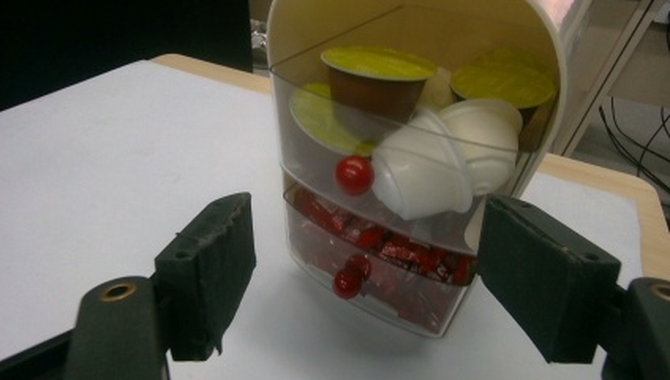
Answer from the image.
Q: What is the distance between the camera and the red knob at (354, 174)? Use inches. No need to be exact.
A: approx. 6 inches
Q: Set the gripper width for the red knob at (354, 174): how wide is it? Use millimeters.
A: approx. 16 millimeters
